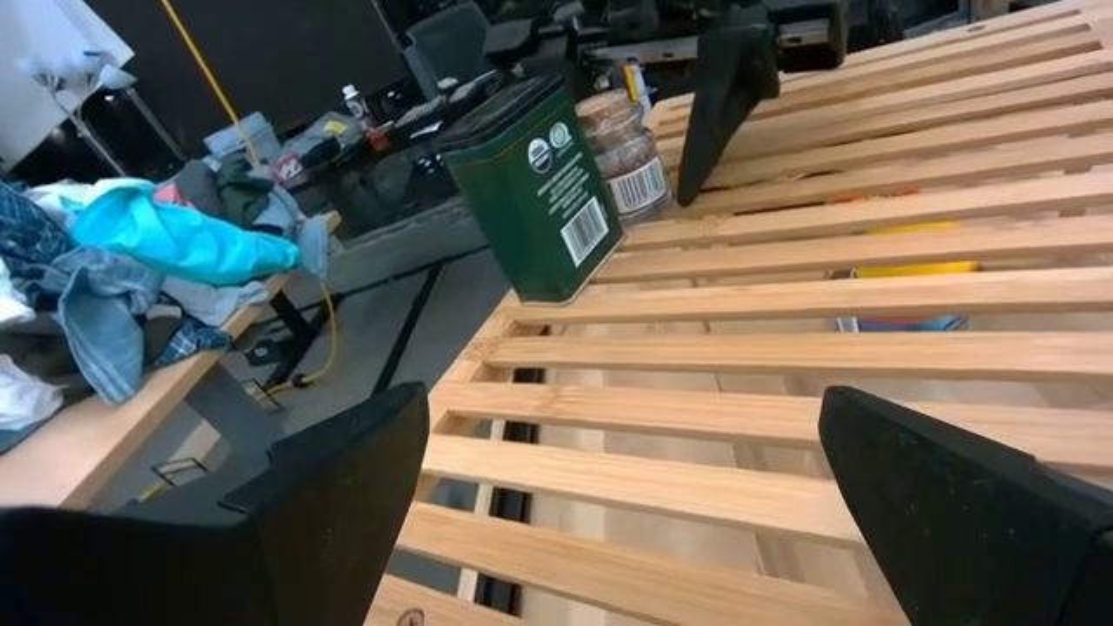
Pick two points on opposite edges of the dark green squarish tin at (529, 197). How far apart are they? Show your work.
Actual size ~ 5.9 cm
Opposite edges: (478, 225), (593, 164)
Size in the image = sqrt((593 - 478)**2 + (225 - 164)**2) = 130 px
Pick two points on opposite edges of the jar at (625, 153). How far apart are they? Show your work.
Actual size ~ 6.3 cm
Opposite edges: (602, 94), (652, 218)
Size in the image = sqrt((652 - 602)**2 + (218 - 94)**2) = 134 px
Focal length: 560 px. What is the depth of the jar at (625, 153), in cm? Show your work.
Depth = focal length * actual size / size in the image = 560 * 6.3 / 134 = 26.3 cm
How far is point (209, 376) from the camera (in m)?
1.257
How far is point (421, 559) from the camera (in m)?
0.172
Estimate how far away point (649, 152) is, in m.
0.272
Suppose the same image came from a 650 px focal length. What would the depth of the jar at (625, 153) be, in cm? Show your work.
Depth = focal length * actual size / size in the image = 650 * 6.3 / 134 = 30.6 cm
